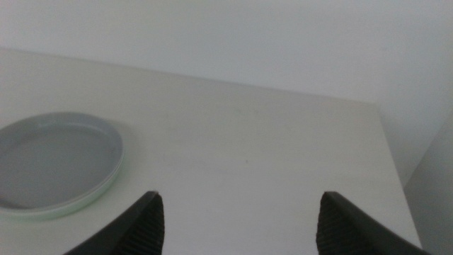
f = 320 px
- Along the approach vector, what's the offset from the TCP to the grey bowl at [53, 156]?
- ~30.4 cm
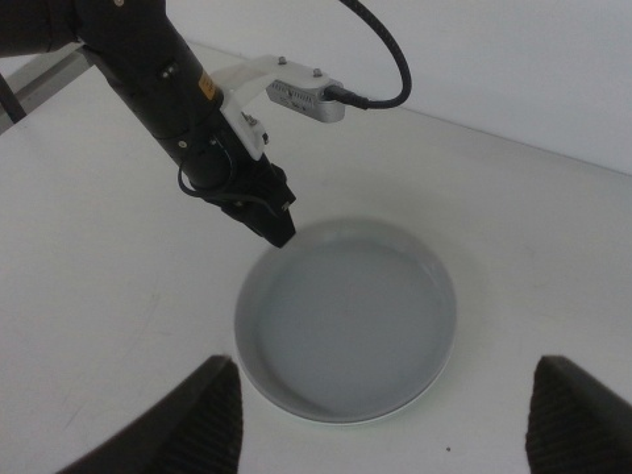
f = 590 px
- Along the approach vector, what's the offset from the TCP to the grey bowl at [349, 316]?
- ~36.0 cm
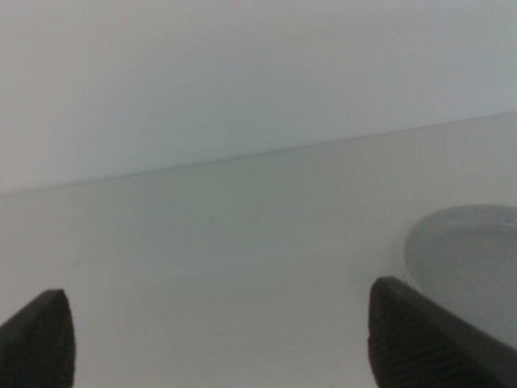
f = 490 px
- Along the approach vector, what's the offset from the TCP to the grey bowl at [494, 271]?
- ~29.4 cm
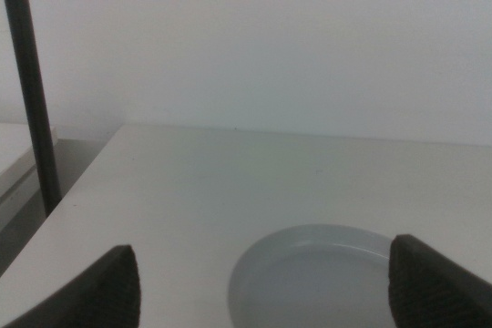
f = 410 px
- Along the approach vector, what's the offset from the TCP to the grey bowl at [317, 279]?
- ~19.7 cm
